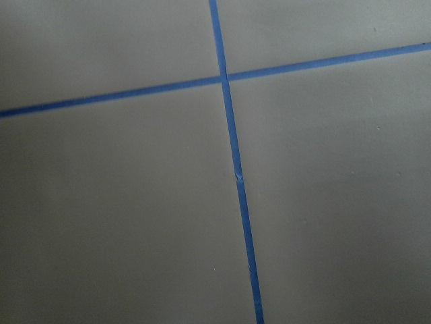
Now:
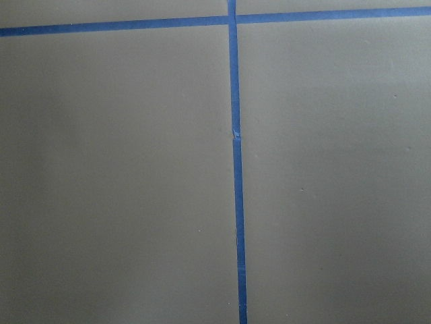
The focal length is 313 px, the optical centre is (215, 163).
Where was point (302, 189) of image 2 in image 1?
[305, 221]
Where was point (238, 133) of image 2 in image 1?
[241, 176]
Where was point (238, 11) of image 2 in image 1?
[229, 71]
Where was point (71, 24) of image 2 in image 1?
[85, 97]
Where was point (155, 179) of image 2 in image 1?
[170, 226]
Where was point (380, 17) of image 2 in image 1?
[354, 61]
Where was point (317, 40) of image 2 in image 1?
[301, 87]
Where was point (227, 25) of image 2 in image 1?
[220, 84]
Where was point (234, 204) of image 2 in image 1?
[244, 242]
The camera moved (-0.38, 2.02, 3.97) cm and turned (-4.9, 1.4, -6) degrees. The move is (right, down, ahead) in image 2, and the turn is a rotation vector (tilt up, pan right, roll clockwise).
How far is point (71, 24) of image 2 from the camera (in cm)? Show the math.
Same point in image 1: (85, 97)
Lens distortion: small
Without the rotation = (85, 97) rotated by (4.9, -1.4, 6) degrees = (82, 53)
Disparity in y = 53 - 24 = 29 px
Pixels from centre = 53 - 163 = -110 px
Depth = (focal length × move down - pixels from centre × move ahead) / disparity = (313 × 2.02 - (-110) × 3.97) / 29 = (632.26 - (-436.7)) / 29 = 1068.96 / 29 = 36.9 cm
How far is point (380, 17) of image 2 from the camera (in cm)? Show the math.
Same point in image 1: (354, 61)
Lens distortion: small
Without the rotation = (354, 61) rotated by (4.9, -1.4, 6) degrees = (360, 47)
Disparity in y = 47 - 17 = 30 px
Pixels from centre = 47 - 163 = -116 px
Depth = (focal length × move down - pixels from centre × move ahead) / disparity = (313 × 2.02 - (-116) × 3.97) / 30 = (632.26 - (-460.52)) / 30 = 1092.78 / 30 = 36.4 cm
